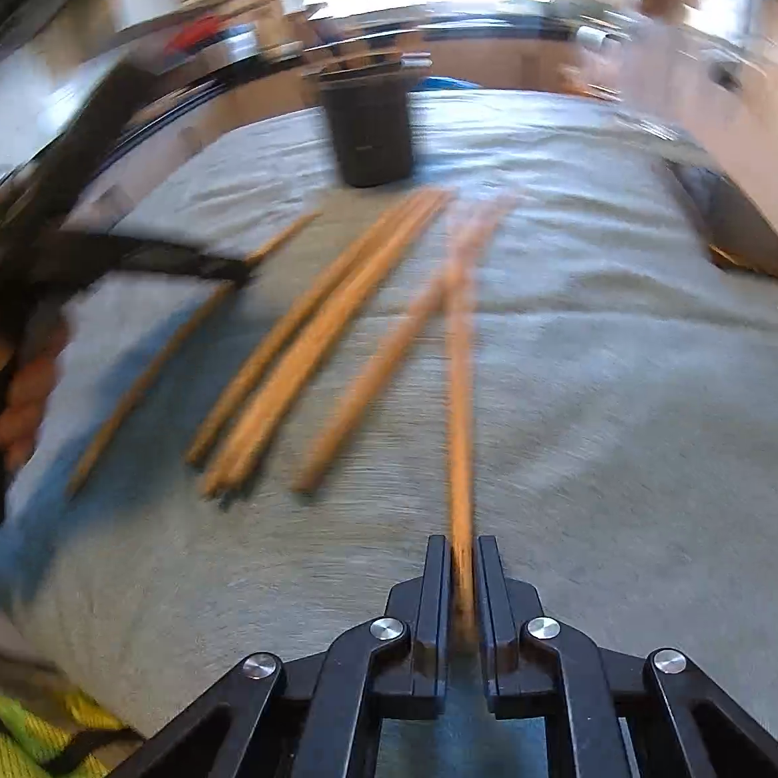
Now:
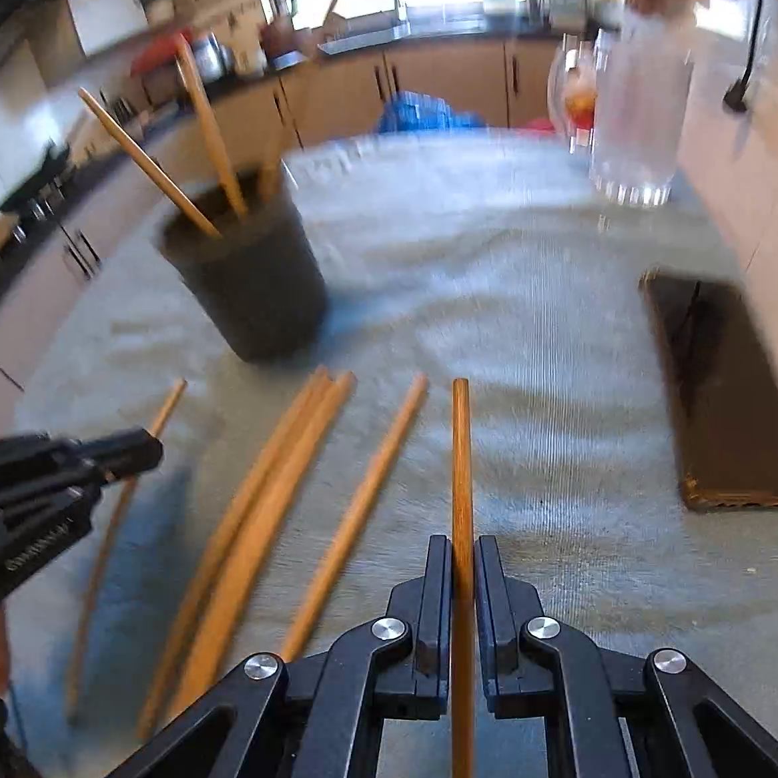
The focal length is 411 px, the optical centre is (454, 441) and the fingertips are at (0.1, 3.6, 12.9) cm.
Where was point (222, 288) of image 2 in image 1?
[348, 112]
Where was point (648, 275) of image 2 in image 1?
[668, 161]
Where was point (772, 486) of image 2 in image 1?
out of view
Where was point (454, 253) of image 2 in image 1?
[519, 142]
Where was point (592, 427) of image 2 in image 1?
[639, 220]
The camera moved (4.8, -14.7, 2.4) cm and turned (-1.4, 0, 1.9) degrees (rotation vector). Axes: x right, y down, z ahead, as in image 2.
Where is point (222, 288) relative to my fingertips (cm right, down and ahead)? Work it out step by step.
Match in image 1: (348, 112)
Lens distortion: too large to triangulate
Estimated depth ≈ 17.7 cm
Right of the camera ≈ -12.0 cm
Down from the camera ≈ -7.9 cm
From the fingertips = (right, down, depth) - fingertips = (-12.0, -7.9, 17.7) - (0.1, 3.6, 12.9) = (-12.1, -11.5, 4.8) cm
If I closed now, would that point be between the fingertips? no
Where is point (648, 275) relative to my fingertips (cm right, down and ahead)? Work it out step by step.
Match in image 1: (668, 161)
Lens distortion: too large to triangulate
Estimated depth ≈ 23.3 cm
Right of the camera ≈ 12.8 cm
Down from the camera ≈ -10.9 cm
From the fingertips = (right, down, depth) - fingertips = (12.8, -10.9, 23.3) - (0.1, 3.6, 12.9) = (12.7, -14.5, 10.4) cm
If I closed now, would that point be between the fingertips? no
